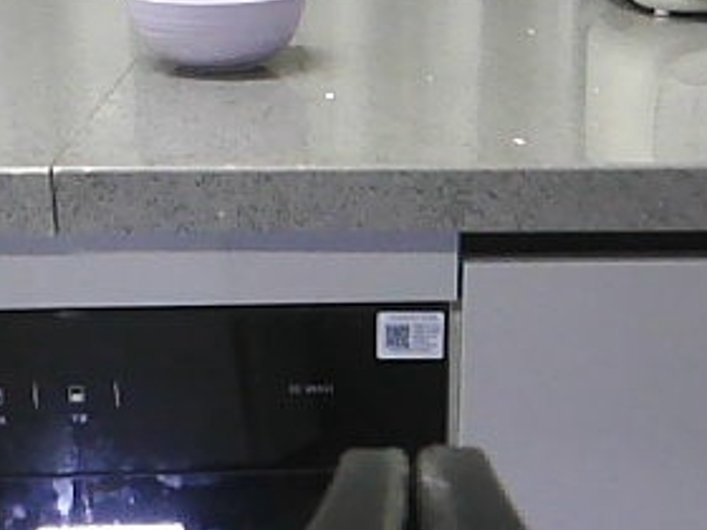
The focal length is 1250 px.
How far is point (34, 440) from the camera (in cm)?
75.3
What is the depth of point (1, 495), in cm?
76.4
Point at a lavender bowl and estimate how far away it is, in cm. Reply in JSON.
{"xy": [210, 21], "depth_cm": 86.1}
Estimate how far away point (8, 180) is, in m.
0.68
